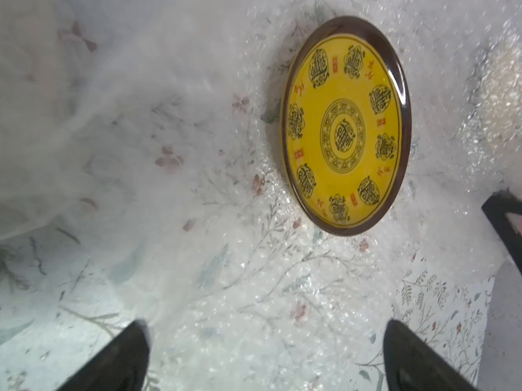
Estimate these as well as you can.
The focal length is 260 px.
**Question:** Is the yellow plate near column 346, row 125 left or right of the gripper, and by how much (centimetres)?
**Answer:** right: 6.0 cm

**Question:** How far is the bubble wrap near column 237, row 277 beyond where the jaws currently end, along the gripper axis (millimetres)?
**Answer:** 61 mm

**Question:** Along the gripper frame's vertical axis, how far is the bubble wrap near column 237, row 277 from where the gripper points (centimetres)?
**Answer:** down: 3.6 cm

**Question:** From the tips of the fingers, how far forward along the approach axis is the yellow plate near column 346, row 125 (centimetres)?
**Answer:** 14.1 cm

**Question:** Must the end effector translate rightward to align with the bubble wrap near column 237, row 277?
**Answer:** no

